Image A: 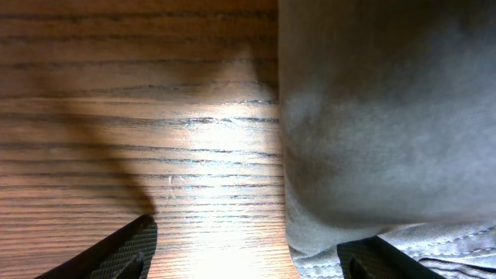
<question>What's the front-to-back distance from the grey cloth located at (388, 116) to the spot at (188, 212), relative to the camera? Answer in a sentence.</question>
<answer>The difference in camera distance, the spot at (188, 212) minus the grey cloth located at (388, 116), is 3.8 cm.</answer>
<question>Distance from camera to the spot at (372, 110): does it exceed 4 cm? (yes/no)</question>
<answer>Yes.</answer>
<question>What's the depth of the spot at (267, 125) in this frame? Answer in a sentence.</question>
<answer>The depth of the spot at (267, 125) is 7.9 cm.</answer>
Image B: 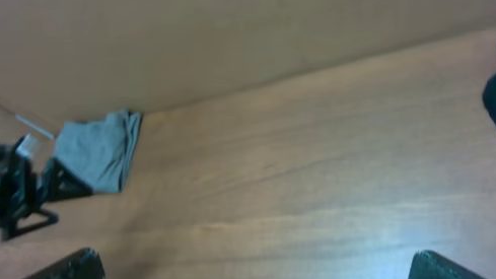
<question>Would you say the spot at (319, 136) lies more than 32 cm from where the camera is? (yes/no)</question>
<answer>Yes.</answer>
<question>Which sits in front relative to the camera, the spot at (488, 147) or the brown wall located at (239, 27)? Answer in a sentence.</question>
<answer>Of the spot at (488, 147) and the brown wall located at (239, 27), the lower depth value goes to the spot at (488, 147).</answer>
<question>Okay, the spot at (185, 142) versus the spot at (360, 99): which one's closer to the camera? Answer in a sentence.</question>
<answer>Looking at the spot at (185, 142) and the spot at (360, 99), what sits nearer the lens is the spot at (360, 99).</answer>
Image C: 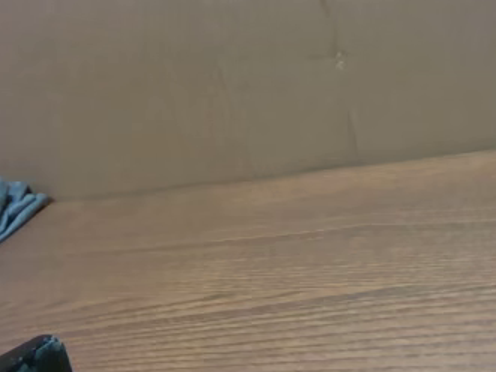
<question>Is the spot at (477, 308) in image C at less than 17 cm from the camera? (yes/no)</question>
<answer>No.</answer>
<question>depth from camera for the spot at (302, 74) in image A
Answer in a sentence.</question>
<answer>The camera sees the spot at (302, 74) in image A at a depth of 6.0 cm.</answer>
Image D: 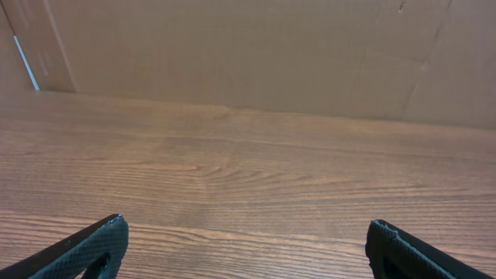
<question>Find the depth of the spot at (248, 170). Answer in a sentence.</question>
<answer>Judging by eye, the spot at (248, 170) is 40.6 cm from the camera.</answer>
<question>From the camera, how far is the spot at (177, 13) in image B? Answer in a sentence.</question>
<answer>The camera is separated from the spot at (177, 13) in image B by 70.9 cm.</answer>
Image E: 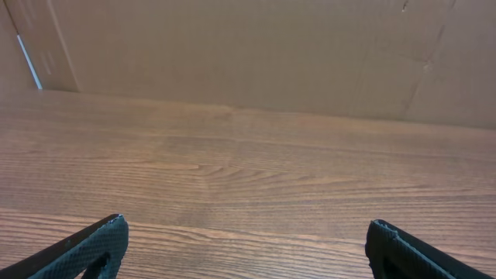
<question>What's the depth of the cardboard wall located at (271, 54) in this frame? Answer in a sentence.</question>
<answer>Relative to the camera, the cardboard wall located at (271, 54) sits at a depth of 55.3 cm.</answer>
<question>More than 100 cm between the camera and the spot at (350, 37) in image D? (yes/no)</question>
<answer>No.</answer>
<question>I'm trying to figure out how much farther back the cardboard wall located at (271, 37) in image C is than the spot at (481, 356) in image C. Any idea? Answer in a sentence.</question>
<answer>Relative to the spot at (481, 356) in image C, the cardboard wall located at (271, 37) in image C is further back by 28.4 cm.</answer>
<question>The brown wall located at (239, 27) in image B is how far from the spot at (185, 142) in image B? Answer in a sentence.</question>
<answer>The Euclidean distance from the spot at (185, 142) in image B to the brown wall located at (239, 27) in image B measures 31.9 cm.</answer>
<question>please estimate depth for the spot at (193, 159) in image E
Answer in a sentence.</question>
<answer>Looking through the camera, the spot at (193, 159) in image E is about 41.6 cm away.</answer>
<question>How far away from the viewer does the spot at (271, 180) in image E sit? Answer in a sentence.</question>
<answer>Measured from the camera, the spot at (271, 180) in image E is 38.8 cm away.</answer>
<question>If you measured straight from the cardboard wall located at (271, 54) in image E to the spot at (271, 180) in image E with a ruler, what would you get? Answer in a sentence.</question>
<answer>The Euclidean distance from the cardboard wall located at (271, 54) in image E to the spot at (271, 180) in image E measures 30.0 cm.</answer>
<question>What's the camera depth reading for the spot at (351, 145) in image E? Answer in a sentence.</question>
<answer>The depth at the spot at (351, 145) in image E is 49.9 cm.</answer>
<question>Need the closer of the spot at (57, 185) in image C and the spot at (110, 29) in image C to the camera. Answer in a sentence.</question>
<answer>Out of the spot at (57, 185) in image C and the spot at (110, 29) in image C, closest to the camera is the spot at (110, 29) in image C.</answer>
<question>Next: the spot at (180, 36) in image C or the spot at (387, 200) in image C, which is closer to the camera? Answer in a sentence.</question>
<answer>Looking at the spot at (180, 36) in image C and the spot at (387, 200) in image C, the camera sits closer to the spot at (387, 200) in image C.</answer>
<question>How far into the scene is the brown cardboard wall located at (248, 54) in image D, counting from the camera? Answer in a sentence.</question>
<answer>From the lens, the brown cardboard wall located at (248, 54) in image D is about 55.5 cm away.</answer>
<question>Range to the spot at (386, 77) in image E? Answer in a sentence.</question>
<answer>The spot at (386, 77) in image E has a depth from the camera of 57.4 cm.</answer>
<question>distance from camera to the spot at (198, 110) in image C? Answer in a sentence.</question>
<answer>The spot at (198, 110) in image C appears at a camera distance of 66.6 cm.</answer>
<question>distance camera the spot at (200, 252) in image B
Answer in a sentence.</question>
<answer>The camera sees the spot at (200, 252) in image B at a depth of 65.8 cm.</answer>
